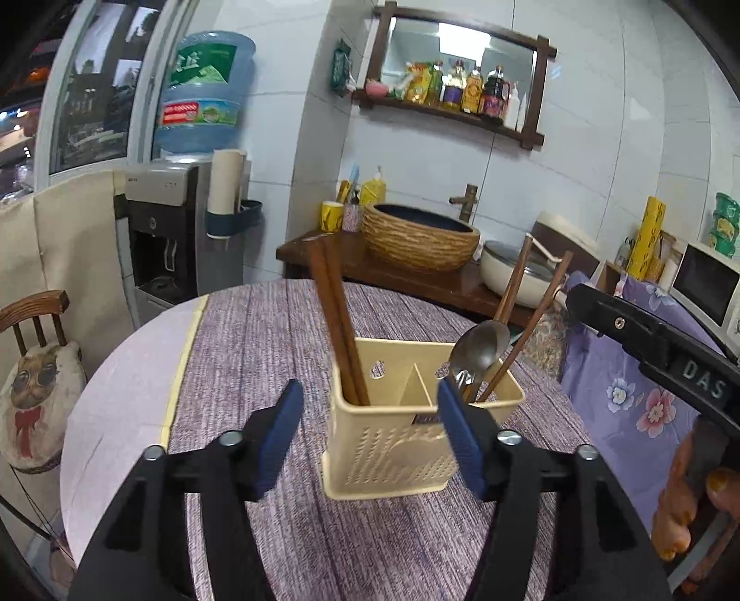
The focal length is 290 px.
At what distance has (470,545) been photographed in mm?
198

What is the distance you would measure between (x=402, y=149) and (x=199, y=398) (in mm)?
1089

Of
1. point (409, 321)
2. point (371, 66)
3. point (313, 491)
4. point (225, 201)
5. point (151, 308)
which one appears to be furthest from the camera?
point (371, 66)

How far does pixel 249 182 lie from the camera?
0.79m

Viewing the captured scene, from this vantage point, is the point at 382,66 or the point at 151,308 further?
the point at 382,66

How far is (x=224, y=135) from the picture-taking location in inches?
24.54

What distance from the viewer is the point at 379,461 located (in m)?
0.19

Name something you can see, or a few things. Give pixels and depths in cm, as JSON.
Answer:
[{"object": "tablecloth", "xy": [278, 333], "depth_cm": 44.7}, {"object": "holder", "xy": [384, 444], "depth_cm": 17.6}, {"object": "chopsticks", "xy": [336, 319], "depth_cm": 16.6}]

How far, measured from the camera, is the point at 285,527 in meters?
0.19

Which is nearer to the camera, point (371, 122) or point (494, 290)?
point (494, 290)

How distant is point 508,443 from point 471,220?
1140 millimetres

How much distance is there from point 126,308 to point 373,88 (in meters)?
1.21

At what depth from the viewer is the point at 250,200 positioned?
775 millimetres

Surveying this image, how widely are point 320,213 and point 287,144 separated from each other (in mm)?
356

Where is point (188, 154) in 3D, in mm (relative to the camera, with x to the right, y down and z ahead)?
(-510, -437, 583)

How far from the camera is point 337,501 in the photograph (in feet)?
0.76

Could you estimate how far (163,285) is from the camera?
76.6cm

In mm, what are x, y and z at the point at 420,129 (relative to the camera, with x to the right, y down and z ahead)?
(196, -717, 950)
